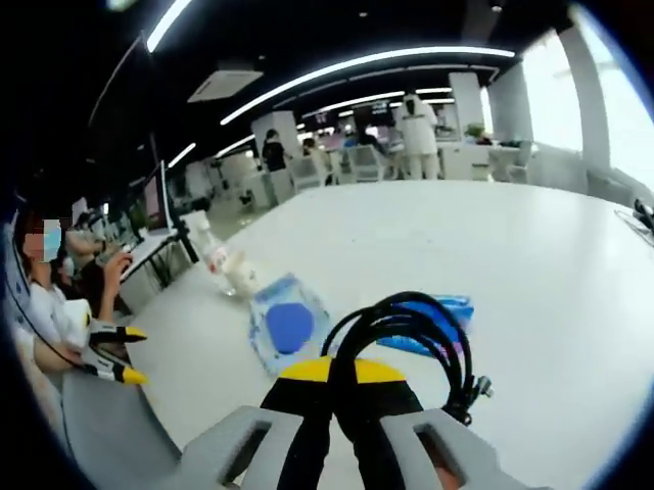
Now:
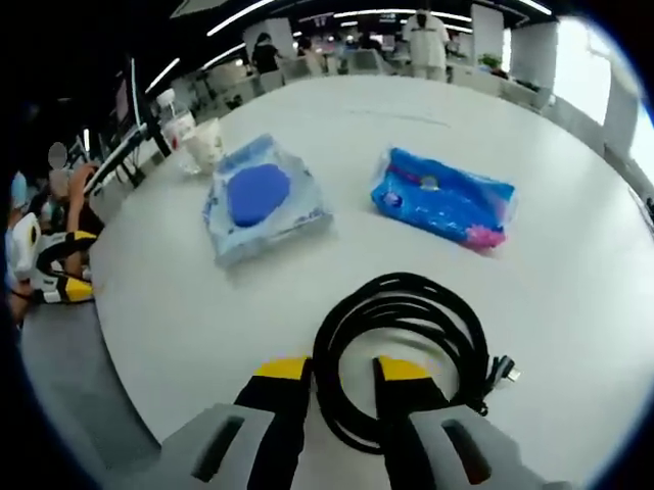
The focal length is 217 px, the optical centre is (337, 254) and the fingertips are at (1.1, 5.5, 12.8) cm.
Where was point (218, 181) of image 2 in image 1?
[256, 310]
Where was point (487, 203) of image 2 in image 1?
[456, 323]
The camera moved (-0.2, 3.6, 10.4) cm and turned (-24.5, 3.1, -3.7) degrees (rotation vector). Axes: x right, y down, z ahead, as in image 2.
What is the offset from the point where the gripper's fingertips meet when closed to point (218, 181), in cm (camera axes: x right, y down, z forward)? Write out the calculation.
In image 1: (256, 310)
Lens distortion: too large to triangulate
Depth by eye ≈ 25.5 cm
Right of the camera ≈ -16.5 cm
Down from the camera ≈ -10.1 cm
From the fingertips = (right, down, depth) - fingertips = (-16.5, -10.1, 25.5) - (1.1, 5.5, 12.8) = (-17.6, -15.6, 12.7) cm
Would the fingertips close on that exact spot? no
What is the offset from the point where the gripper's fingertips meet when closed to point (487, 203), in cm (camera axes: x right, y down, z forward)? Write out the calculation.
In image 1: (456, 323)
Lens distortion: too large to triangulate
Depth by eye ≈ 16.0 cm
Right of the camera ≈ 13.8 cm
Down from the camera ≈ -4.7 cm
From the fingertips = (right, down, depth) - fingertips = (13.8, -4.7, 16.0) - (1.1, 5.5, 12.8) = (12.7, -10.2, 3.2) cm
Would the fingertips close on that exact spot? no
